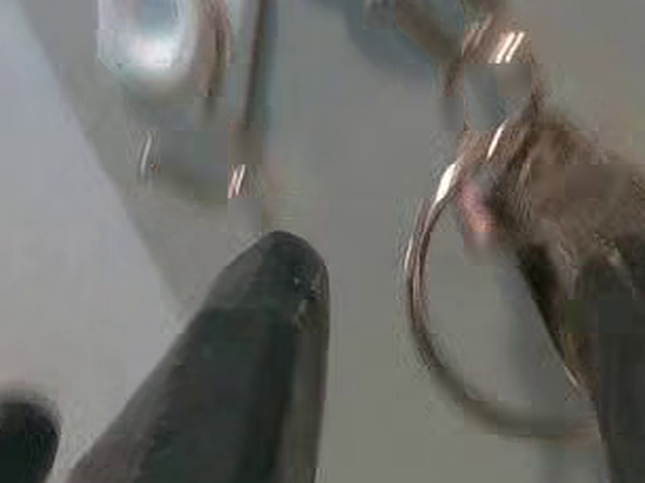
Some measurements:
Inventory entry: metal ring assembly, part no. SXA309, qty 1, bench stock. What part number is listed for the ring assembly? The listed part number is SXA309.
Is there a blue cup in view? No, there's no blue cup in view.
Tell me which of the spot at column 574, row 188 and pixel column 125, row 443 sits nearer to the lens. Pixel column 125, row 443
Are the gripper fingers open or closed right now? Open, with a gap between them.
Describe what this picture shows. A blurry close-up of dark gripper fingers near a shiny metal ring and other metallic pieces against a plain grey surface.
